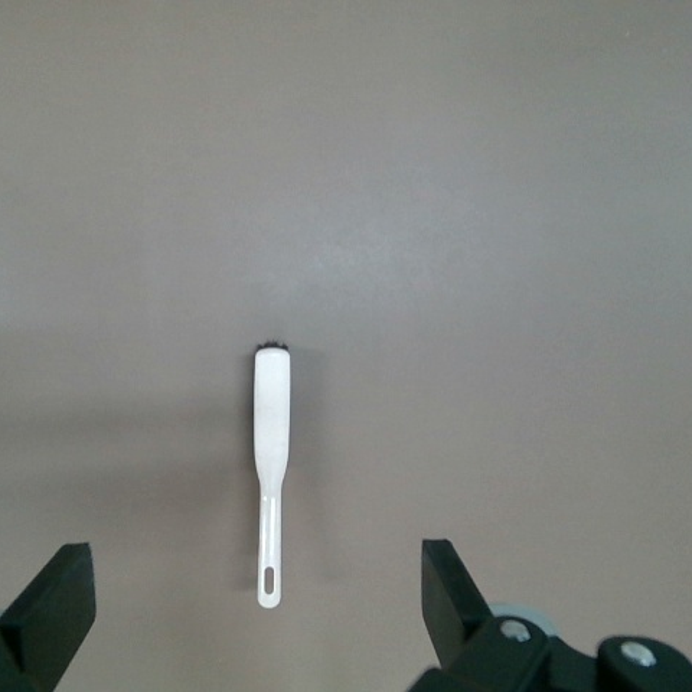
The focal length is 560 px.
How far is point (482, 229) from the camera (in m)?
0.652
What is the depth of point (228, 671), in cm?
68.5
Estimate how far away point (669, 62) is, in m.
0.644
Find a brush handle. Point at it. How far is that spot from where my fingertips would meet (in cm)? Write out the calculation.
Where the fingertips would meet: pixel (258, 551), depth ≈ 16.4 cm
Brush handle: pixel (270, 500), depth ≈ 61.6 cm
Forward = object depth - fingertip depth = 61.6 - 16.4 = 45.2 cm
Right of the fingertips ≈ -1.6 cm
Down from the fingertips ≈ 10.9 cm
Straight-line distance = √(forward² + right² + down²) = √(45.2² + (-1.6)² + 10.9²) = 46.5 cm
